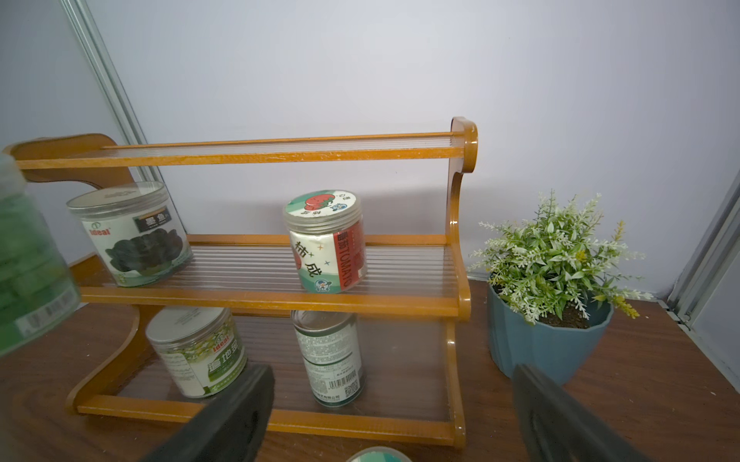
**In the approach direction, what's the distance between the fingertips and the can? Answer in a sentence.**
To be level with the can, the gripper must still advance 13.5 centimetres.

**Report fingertip-to-green-and-white jar range. Answer in a sentence.**
Right now, the green-and-white jar is 31.9 centimetres from the gripper tips.

**Which way should I jog the tool to line it up with the can, left or right? Answer in a sentence.**
Horizontally, the can is offset from the gripper to the left.

